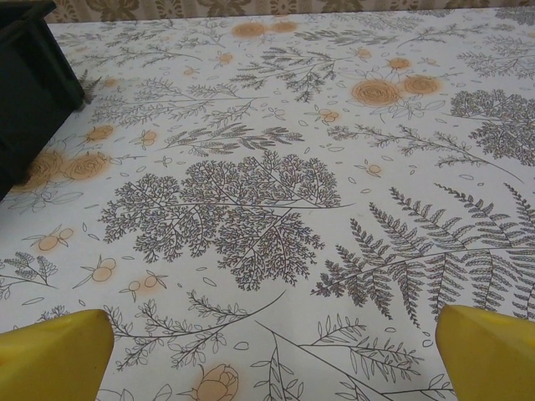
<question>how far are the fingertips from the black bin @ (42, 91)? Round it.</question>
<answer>27 centimeters</answer>
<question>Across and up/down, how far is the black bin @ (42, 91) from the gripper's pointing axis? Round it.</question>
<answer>18 centimeters left, 4 centimeters up</answer>
